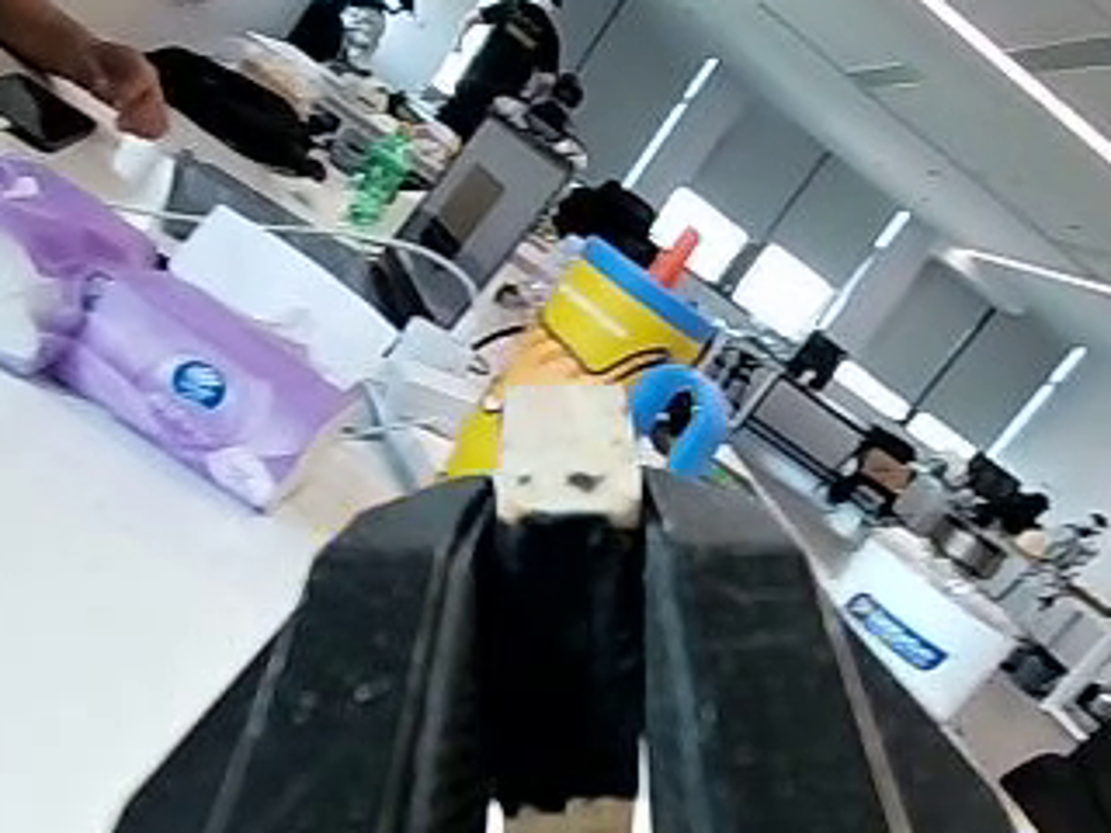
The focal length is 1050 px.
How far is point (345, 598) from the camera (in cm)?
7.4
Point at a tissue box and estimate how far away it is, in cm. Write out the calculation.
Pixel: (164, 355)
Edges: (86, 305), (307, 449)
Size in pixels = √((307 - 86)² + (449 - 305)²) = 264 px
Physical size ≈ 12.1 cm
Depth = focal length · physical size / size in pixels = 1050 · 12.1 / 264 = 48.1 cm
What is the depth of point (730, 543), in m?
0.077
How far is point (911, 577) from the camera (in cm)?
51.2
